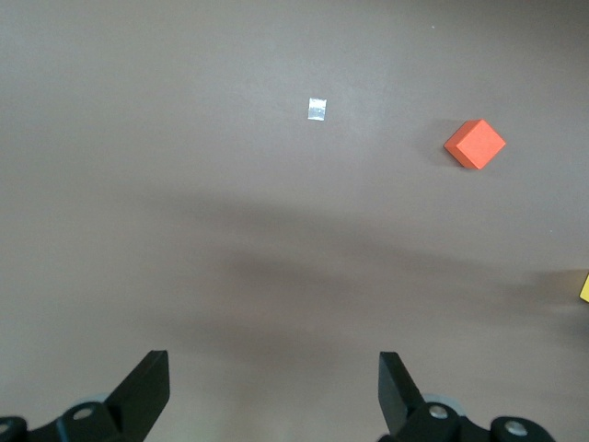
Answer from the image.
Q1. depth check: point (179, 424) beyond point (416, 106)? Answer yes or no.
A1. Yes.

Q2. At what distance from the camera does point (176, 339) appear? Roughly is fine. Write numbers in words.
A2. Sixty-one centimetres.

Q3. Camera distance of point (573, 338)? Roughly is fine. Write numbers in words.
A3. Sixty centimetres.

Q4. In three-dimensional space, how far apart are point (136, 217) and point (176, 339)? Roughly is fine. Write numbers in words.
A4. Twenty-two centimetres.

Q5. What distance is point (136, 217) from the camera at? Roughly is fine. Write numbers in words.
A5. Fifty-six centimetres.

Q6. Could you estimate how far point (96, 313) is from the camera? Roughly is fine. Write numbers in words.
A6. Sixty centimetres.

